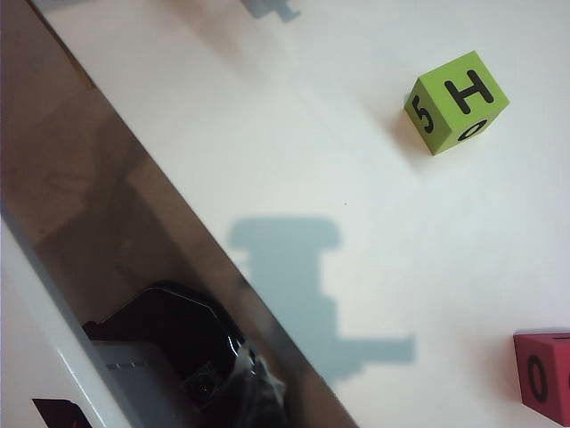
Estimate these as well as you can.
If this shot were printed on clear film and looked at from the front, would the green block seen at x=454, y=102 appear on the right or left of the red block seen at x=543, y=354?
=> left
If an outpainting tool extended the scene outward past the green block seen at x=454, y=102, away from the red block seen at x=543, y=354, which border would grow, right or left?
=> left
